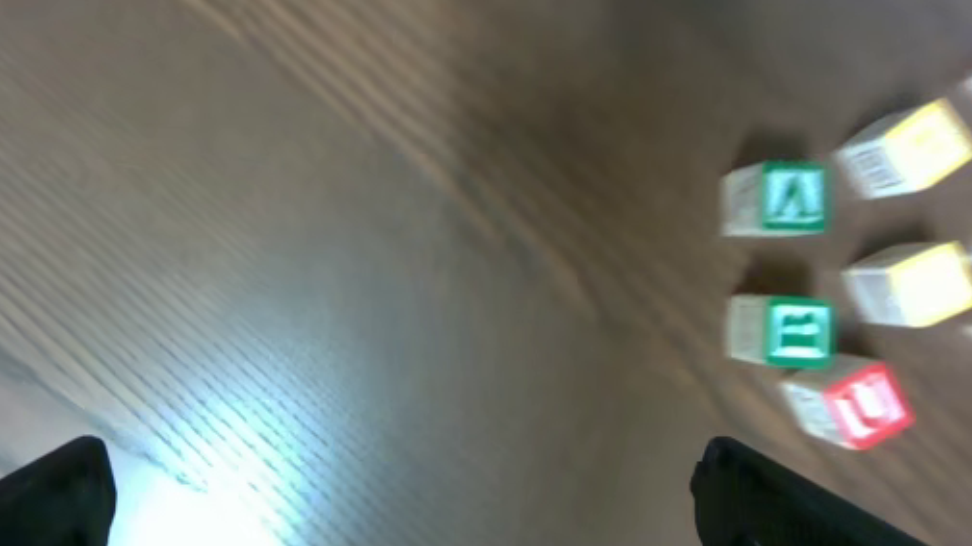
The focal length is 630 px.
Prompt: Along the gripper's pointing direction, would the wooden block located at x=847, y=400 lie beyond a 7 centimetres advance? Answer yes or no.
Response: yes

Prompt: Is the gripper to the left of the wooden block located at x=847, y=400 in the image? Answer yes or no.
Response: yes

